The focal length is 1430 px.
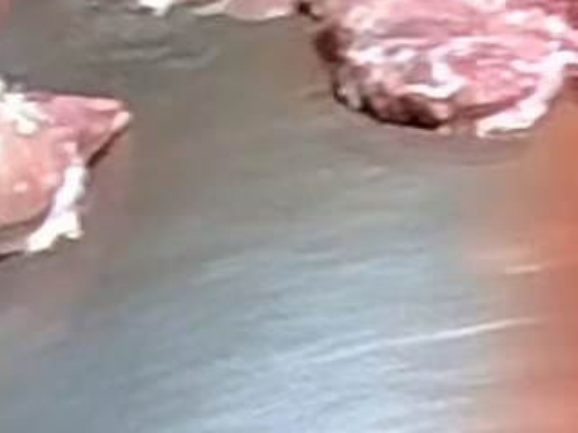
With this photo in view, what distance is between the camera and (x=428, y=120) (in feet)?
3.92

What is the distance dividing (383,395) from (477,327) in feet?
0.30

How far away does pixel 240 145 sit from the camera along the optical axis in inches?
47.18

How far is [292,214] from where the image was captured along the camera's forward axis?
1114mm

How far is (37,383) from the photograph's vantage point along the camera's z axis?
3.111 feet

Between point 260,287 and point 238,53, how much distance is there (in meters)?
0.39

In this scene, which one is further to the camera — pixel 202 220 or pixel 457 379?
pixel 202 220

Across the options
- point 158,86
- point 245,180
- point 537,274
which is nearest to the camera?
point 537,274

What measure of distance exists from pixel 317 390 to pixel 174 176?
11.43 inches

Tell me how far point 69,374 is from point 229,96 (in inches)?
15.48

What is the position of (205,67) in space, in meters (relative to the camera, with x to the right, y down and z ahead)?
(-0.077, -0.138, 1.328)

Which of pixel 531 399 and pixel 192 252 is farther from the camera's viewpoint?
pixel 192 252

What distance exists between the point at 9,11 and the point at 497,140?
0.53 meters

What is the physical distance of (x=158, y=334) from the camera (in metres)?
0.99

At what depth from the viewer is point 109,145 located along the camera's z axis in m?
1.17

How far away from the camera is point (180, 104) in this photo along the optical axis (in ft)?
4.11

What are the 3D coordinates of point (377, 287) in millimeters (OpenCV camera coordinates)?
(62, 49, 1022)

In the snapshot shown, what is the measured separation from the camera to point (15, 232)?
1.06 meters

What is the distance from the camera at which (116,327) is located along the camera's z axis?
1004mm

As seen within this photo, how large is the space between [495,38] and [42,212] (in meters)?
0.42

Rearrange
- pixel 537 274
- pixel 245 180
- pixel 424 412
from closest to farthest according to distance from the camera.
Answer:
pixel 424 412 → pixel 537 274 → pixel 245 180

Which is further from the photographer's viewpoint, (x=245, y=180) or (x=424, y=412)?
(x=245, y=180)

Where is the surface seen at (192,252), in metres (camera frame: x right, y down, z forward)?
(-0.072, 0.027, 1.080)
